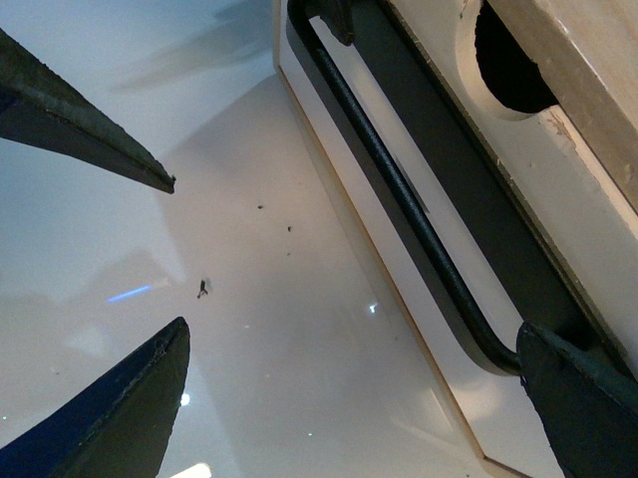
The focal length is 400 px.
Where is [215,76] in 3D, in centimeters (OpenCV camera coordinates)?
(-8.8, -14.3, 33.6)

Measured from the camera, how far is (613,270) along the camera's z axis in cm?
10.6

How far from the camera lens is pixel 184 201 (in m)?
0.301

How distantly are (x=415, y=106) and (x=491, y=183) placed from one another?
0.043m

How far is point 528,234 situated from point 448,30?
0.070 m

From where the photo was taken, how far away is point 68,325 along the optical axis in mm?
267

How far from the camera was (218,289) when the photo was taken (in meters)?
0.285

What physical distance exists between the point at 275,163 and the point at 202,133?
0.064 meters

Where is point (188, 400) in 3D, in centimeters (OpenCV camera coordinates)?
(-8.7, 10.5, 26.2)

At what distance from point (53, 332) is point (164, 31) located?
26.2 cm

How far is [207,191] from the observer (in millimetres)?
305

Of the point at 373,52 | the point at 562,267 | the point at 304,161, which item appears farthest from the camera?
the point at 304,161

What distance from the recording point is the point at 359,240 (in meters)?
0.306

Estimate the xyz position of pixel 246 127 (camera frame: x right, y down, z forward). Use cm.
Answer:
(-5.9, -9.5, 32.4)

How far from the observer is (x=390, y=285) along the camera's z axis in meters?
0.292

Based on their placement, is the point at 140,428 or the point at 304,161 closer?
the point at 140,428

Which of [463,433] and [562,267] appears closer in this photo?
[562,267]

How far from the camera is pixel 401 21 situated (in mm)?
144

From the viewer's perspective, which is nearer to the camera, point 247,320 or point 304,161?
point 247,320

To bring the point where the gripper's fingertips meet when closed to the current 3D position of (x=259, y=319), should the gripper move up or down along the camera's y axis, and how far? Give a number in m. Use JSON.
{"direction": "down", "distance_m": 0.031}

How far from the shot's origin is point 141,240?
0.289 meters

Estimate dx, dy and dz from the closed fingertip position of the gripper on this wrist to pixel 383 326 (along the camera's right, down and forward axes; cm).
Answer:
(3.9, 3.8, 18.9)

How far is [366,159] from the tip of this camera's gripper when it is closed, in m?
0.066

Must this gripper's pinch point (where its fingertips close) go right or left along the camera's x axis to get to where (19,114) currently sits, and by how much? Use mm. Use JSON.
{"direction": "left", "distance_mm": 84}

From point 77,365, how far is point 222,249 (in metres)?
0.122

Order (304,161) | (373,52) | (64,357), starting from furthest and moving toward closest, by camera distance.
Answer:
1. (304,161)
2. (64,357)
3. (373,52)

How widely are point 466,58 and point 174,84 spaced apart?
272 mm
